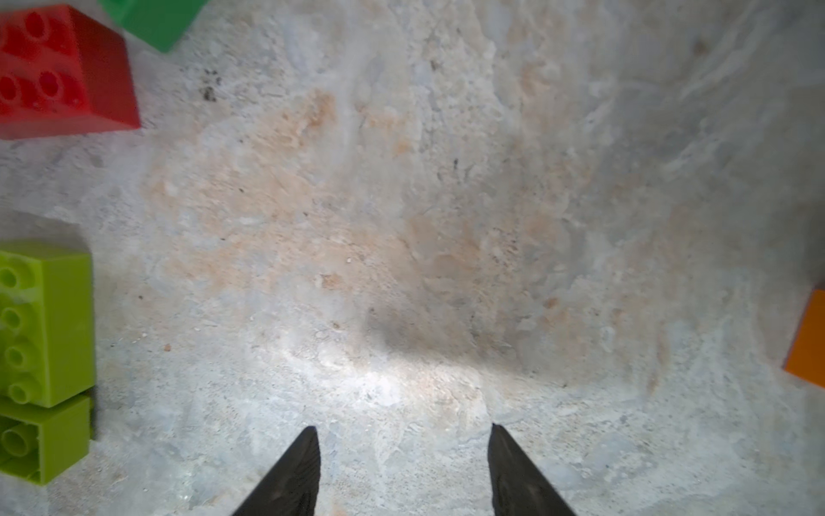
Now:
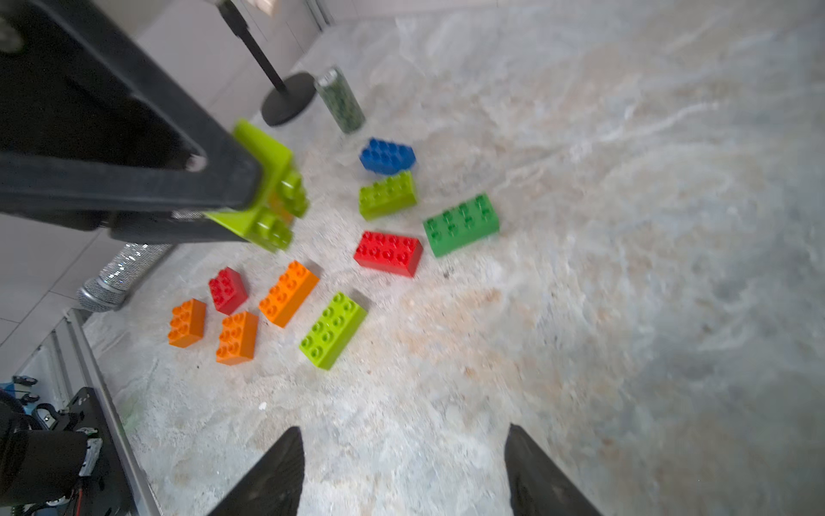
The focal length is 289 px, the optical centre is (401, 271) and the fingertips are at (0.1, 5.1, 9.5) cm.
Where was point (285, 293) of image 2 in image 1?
out of view
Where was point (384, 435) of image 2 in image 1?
[244, 422]
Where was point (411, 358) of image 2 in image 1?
[225, 297]
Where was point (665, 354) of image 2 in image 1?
[630, 125]
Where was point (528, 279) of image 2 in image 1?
[378, 42]
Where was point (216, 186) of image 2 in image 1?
out of view
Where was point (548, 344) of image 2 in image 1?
[446, 180]
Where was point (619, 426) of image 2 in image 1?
[565, 274]
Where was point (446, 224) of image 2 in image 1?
out of view
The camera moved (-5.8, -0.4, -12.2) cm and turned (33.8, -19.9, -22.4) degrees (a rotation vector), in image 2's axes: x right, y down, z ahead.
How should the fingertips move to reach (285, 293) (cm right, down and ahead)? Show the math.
In image 1: out of view, so can't triangulate
Estimated depth ≈ 31.9 cm
Right of the camera ≈ -12.7 cm
Down from the camera ≈ 2.3 cm
From the fingertips = (right, down, depth) − fingertips = (-12.7, 2.3, 31.9) − (0.1, 5.1, 9.5) = (-12.8, -2.8, 22.4) cm
Would closing now pinch that exact spot? no
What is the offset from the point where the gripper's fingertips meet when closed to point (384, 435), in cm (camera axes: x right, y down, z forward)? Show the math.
In image 1: (244, 422)
Lens distortion: small
Corrected for the turn = (244, 422) rotated by (-33.8, 19.9, 22.4) degrees = (210, 595)
Shift in x = 210 − 384 = -174 px
Pixels from centre = 210 − 401 = -191 px
Depth = (focal length × move right − pixels from centre × move ahead) / shift = (289 × (-5.8) − (-191) × (-12.2)) / (-174) = (-1676.2 − 2330.2) / (-174) = -4006.4 / (-174) = 23.0 cm
Right of the camera ≈ -1.3 cm
Down from the camera ≈ 12.1 cm
From the fingertips = (right, down, depth) − fingertips = (-1.3, 12.1, 23.0) − (0.1, 5.1, 9.5) = (-1.4, 7.0, 13.5) cm
Would closing now pinch that exact spot? no
